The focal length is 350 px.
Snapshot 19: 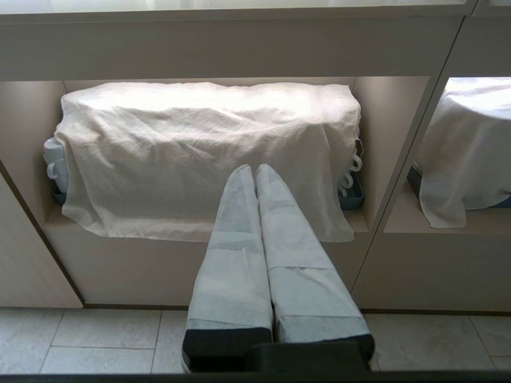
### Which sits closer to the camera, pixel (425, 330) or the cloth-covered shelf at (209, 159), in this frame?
The cloth-covered shelf at (209, 159).

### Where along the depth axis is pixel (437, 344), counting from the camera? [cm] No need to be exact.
Approximately 108 cm.

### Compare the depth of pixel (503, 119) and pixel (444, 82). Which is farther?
Pixel (503, 119).

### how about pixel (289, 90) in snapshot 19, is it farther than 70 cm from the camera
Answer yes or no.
Yes.

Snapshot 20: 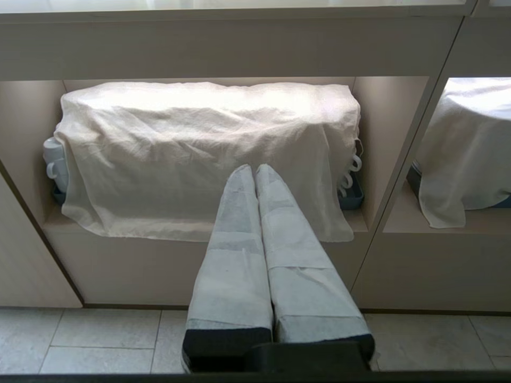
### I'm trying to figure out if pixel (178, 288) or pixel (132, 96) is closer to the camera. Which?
Pixel (132, 96).

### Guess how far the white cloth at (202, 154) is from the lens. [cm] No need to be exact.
Approximately 81 cm.

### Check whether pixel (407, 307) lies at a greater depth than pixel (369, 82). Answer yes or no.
Yes.

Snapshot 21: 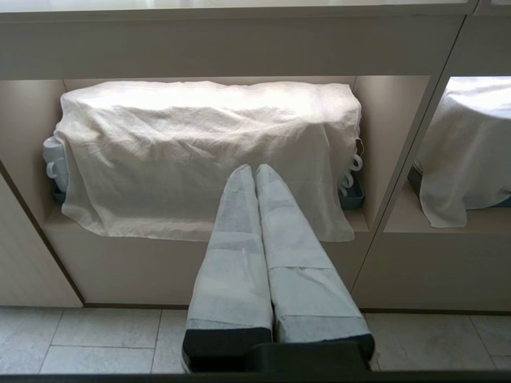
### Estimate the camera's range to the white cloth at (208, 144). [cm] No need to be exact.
Approximately 81 cm.

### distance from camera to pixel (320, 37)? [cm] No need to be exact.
Approximately 53 cm.

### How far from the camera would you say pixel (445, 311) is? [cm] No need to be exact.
Approximately 113 cm.

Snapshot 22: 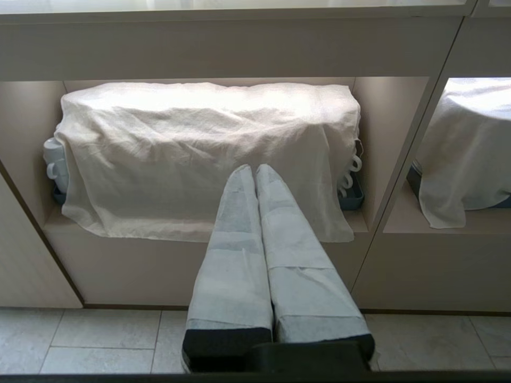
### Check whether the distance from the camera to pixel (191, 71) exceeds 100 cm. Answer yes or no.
No.

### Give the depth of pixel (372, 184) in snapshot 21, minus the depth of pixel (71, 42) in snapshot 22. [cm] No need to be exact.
32 cm.

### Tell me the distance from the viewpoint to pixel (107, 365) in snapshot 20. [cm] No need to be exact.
Approximately 98 cm.

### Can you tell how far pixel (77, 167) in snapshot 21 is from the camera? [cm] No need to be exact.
Approximately 81 cm.

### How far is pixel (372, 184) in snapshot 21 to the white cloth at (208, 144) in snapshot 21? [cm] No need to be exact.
Approximately 39 cm.

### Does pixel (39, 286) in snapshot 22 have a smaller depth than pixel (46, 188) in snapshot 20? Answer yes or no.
No.

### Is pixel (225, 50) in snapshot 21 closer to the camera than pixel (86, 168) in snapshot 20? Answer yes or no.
Yes.

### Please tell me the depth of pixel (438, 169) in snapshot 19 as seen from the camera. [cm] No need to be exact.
Approximately 90 cm.

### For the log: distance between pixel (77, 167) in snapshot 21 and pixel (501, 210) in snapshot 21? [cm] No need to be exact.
Approximately 105 cm.

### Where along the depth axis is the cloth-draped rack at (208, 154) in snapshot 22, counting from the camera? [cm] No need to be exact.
Approximately 81 cm.

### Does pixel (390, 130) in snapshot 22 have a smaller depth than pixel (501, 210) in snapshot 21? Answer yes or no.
Yes.

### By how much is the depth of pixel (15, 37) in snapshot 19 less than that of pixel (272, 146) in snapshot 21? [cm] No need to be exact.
30 cm.

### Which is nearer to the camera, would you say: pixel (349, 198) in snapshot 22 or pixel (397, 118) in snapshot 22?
Pixel (397, 118) in snapshot 22.

